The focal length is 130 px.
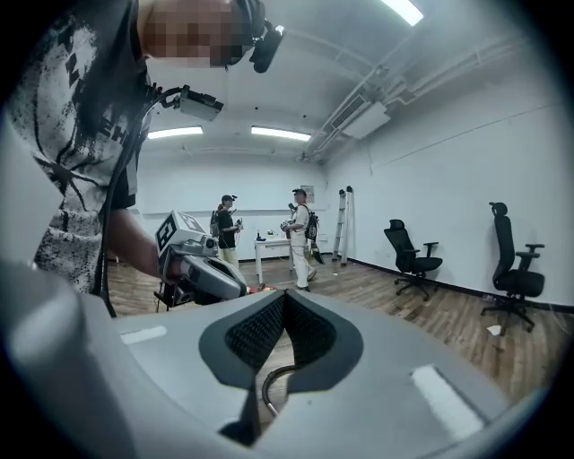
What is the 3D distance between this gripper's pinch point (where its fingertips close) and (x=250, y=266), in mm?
3737

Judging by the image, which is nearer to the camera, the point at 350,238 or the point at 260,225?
the point at 350,238

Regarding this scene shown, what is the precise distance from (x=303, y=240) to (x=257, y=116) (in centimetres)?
261.0

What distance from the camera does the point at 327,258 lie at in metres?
4.025

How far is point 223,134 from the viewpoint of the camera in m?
2.626

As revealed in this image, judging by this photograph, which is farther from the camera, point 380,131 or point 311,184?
point 311,184

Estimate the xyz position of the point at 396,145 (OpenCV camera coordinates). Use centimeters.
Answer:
(196.9, -140.9, 181.5)

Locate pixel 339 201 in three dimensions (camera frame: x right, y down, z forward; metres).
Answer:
(1.391, -0.612, 3.396)

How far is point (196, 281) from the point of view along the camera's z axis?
0.537 ft

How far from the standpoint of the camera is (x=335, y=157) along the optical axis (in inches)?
137.07

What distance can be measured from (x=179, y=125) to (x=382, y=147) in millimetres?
4155

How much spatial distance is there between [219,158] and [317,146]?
2.669 meters

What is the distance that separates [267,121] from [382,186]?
2.706 meters

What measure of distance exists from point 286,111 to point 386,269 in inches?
145.31

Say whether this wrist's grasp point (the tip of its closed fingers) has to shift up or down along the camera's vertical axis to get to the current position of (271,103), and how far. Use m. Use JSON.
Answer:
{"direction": "up", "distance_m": 2.313}

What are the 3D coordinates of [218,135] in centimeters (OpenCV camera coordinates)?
(-159.3, -208.2, 265.0)

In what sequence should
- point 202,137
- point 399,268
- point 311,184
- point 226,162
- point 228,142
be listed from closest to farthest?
point 399,268, point 202,137, point 228,142, point 226,162, point 311,184

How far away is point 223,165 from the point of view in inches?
132.13

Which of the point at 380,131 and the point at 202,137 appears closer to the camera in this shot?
the point at 380,131

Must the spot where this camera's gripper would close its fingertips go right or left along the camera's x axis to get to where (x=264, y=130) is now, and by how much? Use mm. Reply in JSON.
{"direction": "left", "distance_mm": 457}

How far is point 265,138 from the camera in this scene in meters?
3.009

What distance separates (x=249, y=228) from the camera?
3.550 meters

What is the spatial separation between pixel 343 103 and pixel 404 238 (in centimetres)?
233.7

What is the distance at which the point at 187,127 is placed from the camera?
206.4 centimetres

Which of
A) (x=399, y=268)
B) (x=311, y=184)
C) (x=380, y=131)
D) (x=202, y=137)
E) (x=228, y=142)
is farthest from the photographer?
(x=311, y=184)

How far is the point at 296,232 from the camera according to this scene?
1.934 meters

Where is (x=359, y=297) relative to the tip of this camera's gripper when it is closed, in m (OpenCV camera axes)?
(1.038, 0.979, 1.547)
